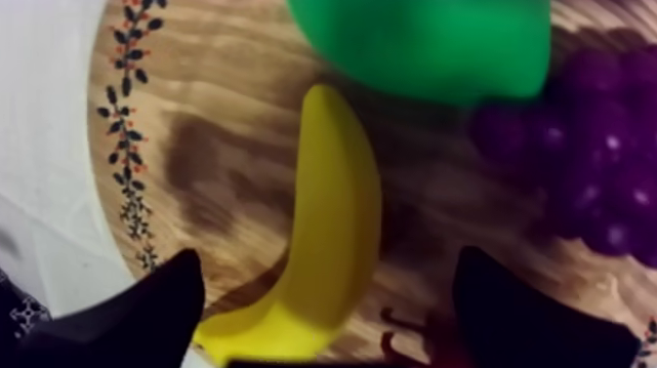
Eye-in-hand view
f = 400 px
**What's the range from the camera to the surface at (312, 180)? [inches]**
4.9

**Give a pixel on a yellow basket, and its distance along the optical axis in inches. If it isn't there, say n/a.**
n/a

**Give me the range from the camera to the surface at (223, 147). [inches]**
6.2

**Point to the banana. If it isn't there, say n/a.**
(332, 219)

